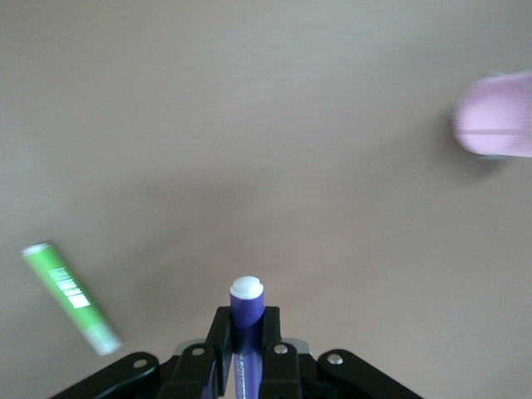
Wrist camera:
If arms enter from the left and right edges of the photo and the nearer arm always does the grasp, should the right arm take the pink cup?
Yes.
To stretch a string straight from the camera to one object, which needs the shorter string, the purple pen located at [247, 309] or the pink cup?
The purple pen.
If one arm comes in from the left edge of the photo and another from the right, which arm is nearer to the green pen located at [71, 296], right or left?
Left.
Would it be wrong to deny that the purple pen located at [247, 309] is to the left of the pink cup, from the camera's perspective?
Yes.
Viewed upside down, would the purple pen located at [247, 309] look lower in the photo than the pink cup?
No.
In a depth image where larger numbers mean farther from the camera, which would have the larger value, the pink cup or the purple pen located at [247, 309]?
The pink cup.
